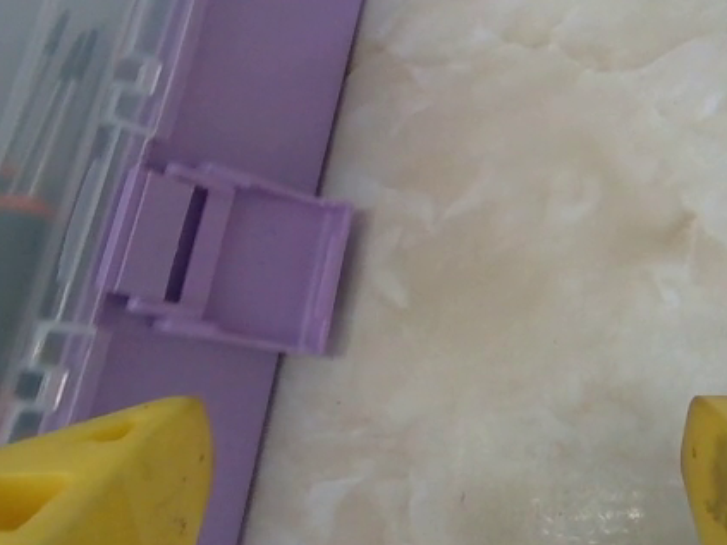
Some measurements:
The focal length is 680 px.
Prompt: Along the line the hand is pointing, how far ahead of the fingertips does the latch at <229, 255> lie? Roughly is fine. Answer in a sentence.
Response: Only counting the approach direction, the latch at <229, 255> is forward of the fingertip plane by 9 cm.

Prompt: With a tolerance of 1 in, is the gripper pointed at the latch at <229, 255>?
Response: no

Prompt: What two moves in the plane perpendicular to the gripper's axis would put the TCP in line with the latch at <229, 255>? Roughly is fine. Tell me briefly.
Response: Move 6 cm to the left and 3 cm down.

